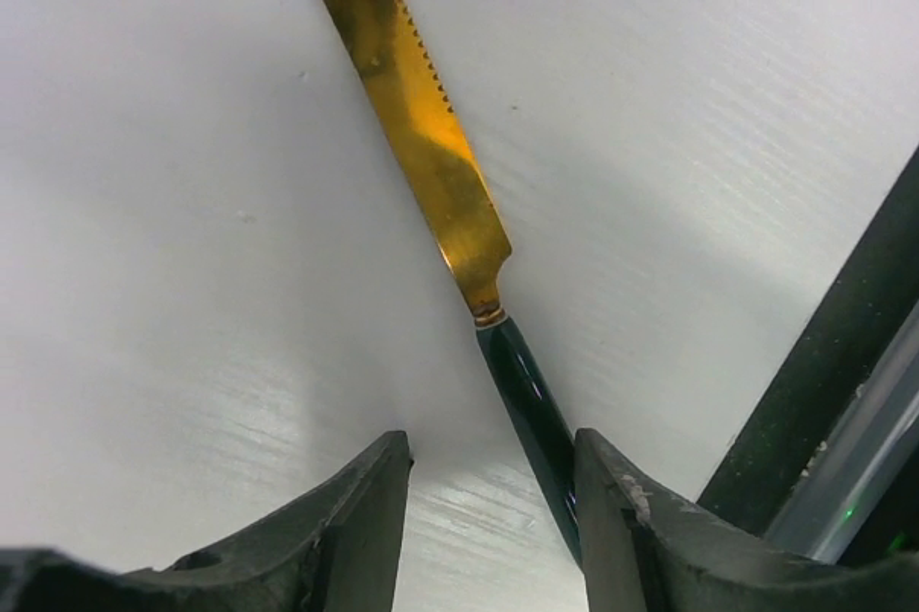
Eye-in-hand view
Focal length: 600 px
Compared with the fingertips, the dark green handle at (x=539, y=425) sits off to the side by 1.3 centimeters right.
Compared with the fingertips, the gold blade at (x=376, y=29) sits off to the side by 2.2 centimeters left.
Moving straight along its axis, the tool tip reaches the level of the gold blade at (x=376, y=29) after 4.9 centimeters.
